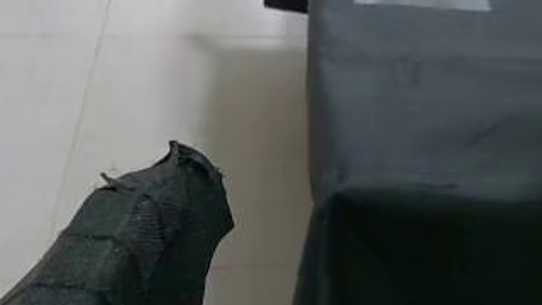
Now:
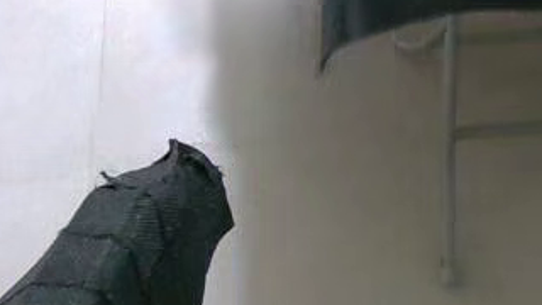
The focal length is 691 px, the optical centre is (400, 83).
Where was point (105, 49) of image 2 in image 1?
[82, 123]
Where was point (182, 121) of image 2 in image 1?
hidden
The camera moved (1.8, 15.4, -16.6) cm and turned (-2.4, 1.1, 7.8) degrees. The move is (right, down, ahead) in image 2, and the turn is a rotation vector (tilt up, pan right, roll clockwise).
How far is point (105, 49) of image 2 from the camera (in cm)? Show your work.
In image 1: (82, 123)
Lens distortion: small
Without the rotation = (82, 123) rotated by (2.4, -1.1, -7.8) degrees = (73, 138)
Parallax in y = 138 - 49 = 89 px
Pixels from centre = 138 - 83 = 55 px
Depth = (focal length * move down - pixels from centre * move ahead) / parallax = (691 * 15.4 - 55 * (-16.6)) / 89 = (10641.4 - (-913)) / 89 = 11554.4 / 89 = 129.8 cm
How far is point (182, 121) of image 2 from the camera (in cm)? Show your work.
In image 1: hidden, so can't triangulate
Depth: about 116.3 cm
